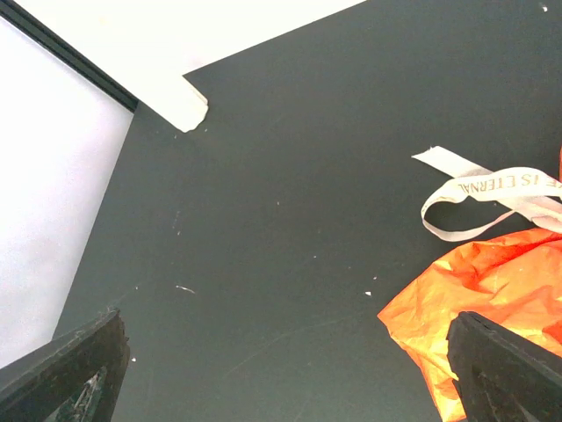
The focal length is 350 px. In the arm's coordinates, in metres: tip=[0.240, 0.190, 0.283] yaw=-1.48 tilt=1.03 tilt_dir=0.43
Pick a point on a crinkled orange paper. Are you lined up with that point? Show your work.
Crinkled orange paper: pixel (506, 279)
Where the gripper would land if lowered vertically: (427, 372)
Error right in the image ≈ 0.069 m
Error up in the image ≈ 0.061 m
Image right, in the arm's axes = (cos(yaw), sin(yaw)) = (cos(-1.48), sin(-1.48)) = (0.091, -0.996)
Image up, in the arm's axes = (-sin(yaw), cos(yaw)) = (0.996, 0.091)
Move = error right * image right + error up * image up = 0.069 * (0.091, -0.996) + 0.061 * (0.996, 0.091) = (0.067, -0.063) m
Target = tip + move = (0.240, 0.190) + (0.067, -0.063) = (0.307, 0.127) m
Length of the move = sqrt(0.067^2 + (-0.063)^2) = 0.092 m
Lined up (within 0.02 m)? 0.092 >= 0.02, so no
